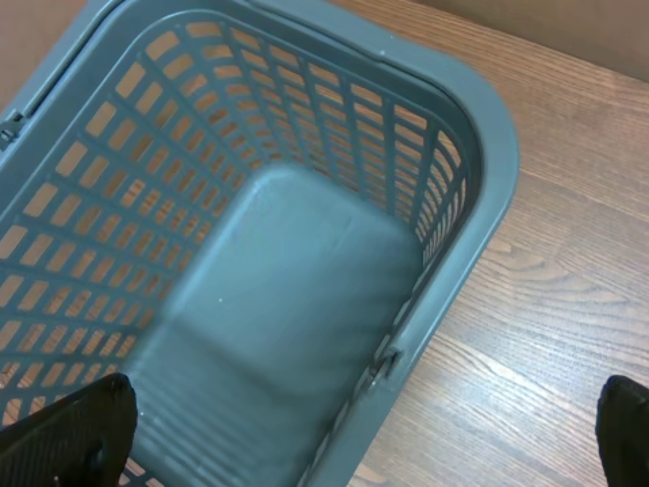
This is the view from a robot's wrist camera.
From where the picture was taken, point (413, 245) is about 0.485 meters away.
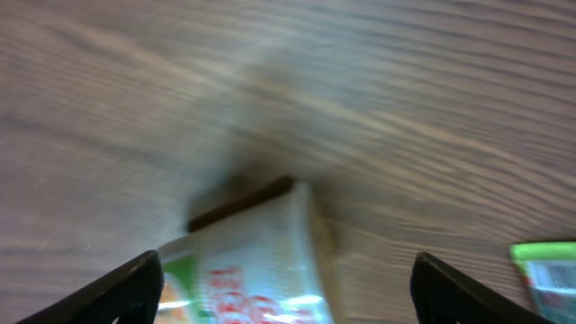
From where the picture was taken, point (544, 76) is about 0.207 meters away.
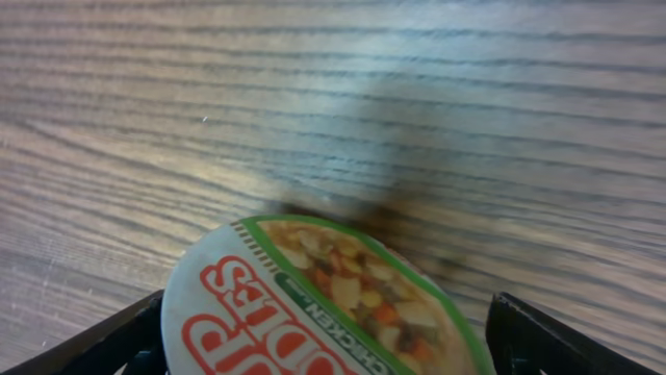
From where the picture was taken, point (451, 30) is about 0.123 meters away.
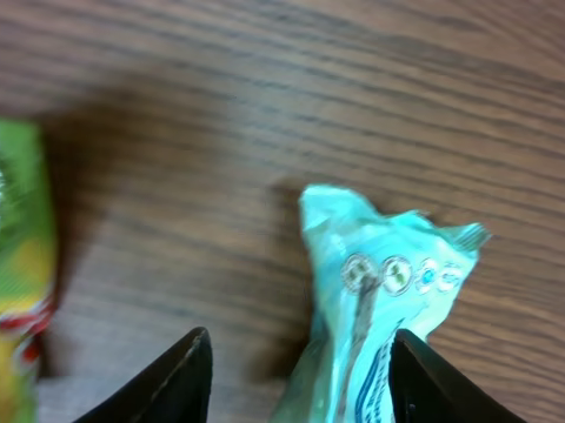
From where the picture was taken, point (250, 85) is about 0.153 meters away.
